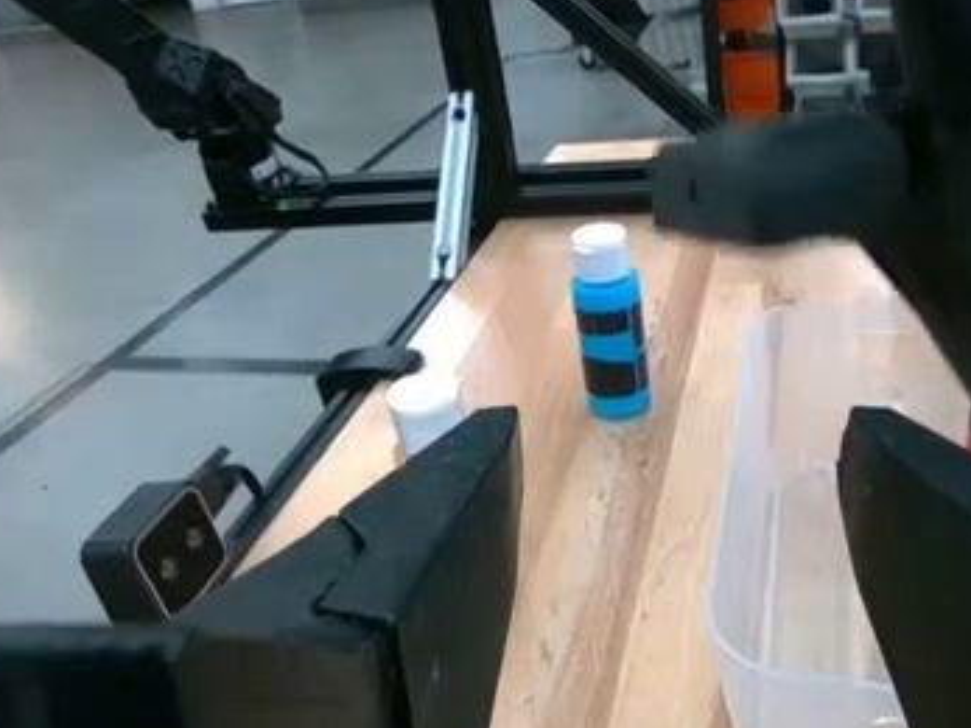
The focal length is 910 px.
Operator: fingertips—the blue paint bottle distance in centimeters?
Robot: 35
